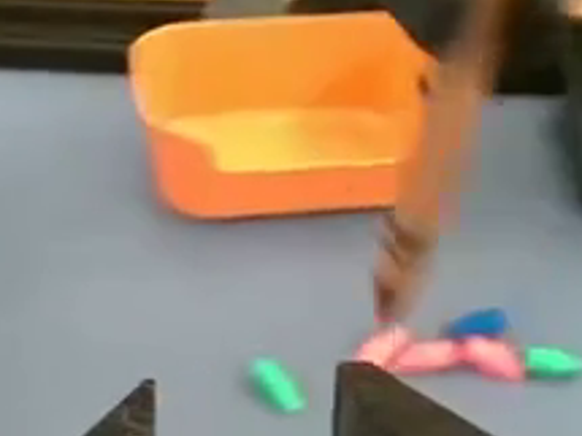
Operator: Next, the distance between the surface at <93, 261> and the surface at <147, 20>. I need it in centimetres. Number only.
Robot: 23.5
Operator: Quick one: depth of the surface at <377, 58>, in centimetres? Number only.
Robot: 50.3
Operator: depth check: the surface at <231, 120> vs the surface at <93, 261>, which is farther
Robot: surface at <231, 120>
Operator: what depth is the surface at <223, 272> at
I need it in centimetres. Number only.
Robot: 41.0
